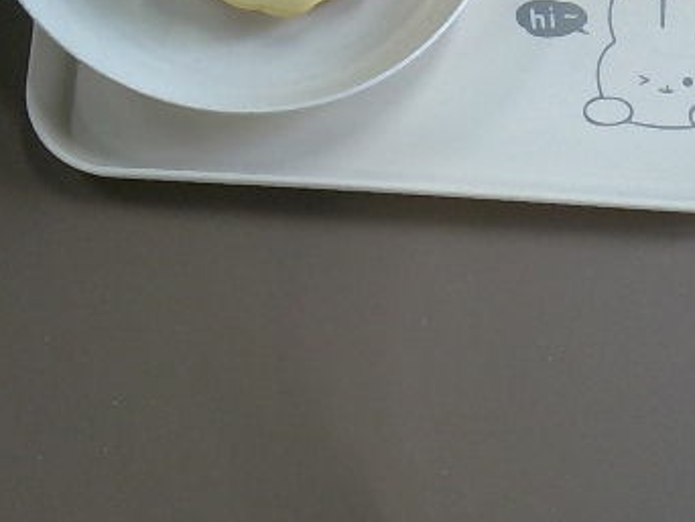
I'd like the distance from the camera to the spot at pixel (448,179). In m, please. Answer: Roughly 0.371 m
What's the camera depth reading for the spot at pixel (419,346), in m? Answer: Roughly 0.361 m
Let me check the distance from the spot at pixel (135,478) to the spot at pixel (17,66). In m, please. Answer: Roughly 0.173 m
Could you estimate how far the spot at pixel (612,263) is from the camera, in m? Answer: Roughly 0.365 m
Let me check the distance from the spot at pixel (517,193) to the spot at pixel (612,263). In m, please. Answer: Roughly 0.046 m
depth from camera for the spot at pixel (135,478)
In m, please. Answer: Roughly 0.354 m
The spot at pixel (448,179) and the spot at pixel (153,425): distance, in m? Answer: Roughly 0.149 m
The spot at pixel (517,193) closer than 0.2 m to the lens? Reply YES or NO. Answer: NO
